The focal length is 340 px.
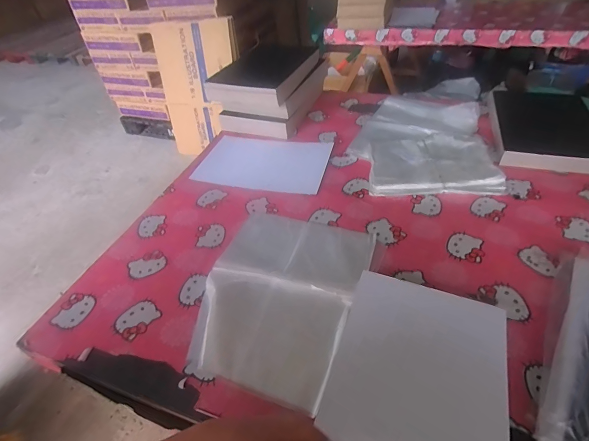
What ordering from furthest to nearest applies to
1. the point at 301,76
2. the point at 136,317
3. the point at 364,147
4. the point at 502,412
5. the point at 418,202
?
the point at 301,76
the point at 364,147
the point at 418,202
the point at 136,317
the point at 502,412

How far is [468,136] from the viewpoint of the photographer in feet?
3.39

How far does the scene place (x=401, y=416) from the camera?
0.53 m

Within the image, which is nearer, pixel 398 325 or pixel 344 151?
pixel 398 325

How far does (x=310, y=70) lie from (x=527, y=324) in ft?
3.33

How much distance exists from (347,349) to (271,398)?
0.15 meters

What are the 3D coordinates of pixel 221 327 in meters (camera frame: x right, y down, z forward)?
(-0.135, 0.197, 0.629)

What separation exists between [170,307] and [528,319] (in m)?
0.68

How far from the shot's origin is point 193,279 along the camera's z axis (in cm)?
74.2

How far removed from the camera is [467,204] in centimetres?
84.9

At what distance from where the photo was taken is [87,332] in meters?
0.67

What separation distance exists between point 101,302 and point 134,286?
6.9 centimetres

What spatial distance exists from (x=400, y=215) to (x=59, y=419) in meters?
1.61

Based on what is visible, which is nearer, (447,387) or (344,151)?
(447,387)

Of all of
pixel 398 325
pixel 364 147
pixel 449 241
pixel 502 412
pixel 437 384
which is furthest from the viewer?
pixel 364 147

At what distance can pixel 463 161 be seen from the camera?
3.073 feet

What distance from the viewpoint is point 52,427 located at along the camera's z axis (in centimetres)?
141.0

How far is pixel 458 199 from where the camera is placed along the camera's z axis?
86.2 cm

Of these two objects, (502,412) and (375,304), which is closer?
(502,412)

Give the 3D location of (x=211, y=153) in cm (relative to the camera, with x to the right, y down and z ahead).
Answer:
(-26.9, -21.6, 110.8)

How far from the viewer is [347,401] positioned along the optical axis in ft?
1.81

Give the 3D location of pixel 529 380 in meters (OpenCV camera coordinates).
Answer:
(0.373, 0.254, 0.542)

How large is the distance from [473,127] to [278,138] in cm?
64.3
